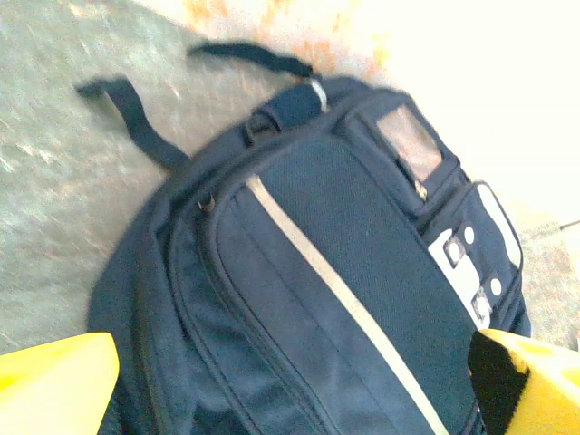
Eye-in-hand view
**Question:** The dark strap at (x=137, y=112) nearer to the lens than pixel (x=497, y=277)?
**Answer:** Yep.

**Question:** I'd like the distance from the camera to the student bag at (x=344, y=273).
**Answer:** Close to 24.1 centimetres.

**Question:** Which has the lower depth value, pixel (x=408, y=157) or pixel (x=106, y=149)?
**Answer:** Pixel (x=106, y=149) is closer.

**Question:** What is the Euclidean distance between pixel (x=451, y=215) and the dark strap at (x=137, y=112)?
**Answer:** 30.7 centimetres or so.

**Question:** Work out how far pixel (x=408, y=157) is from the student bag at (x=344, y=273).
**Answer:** 17.4 centimetres

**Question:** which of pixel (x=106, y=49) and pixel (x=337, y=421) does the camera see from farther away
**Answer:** Pixel (x=106, y=49), by depth.

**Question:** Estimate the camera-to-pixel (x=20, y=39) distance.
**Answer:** It's 29.7 centimetres away.

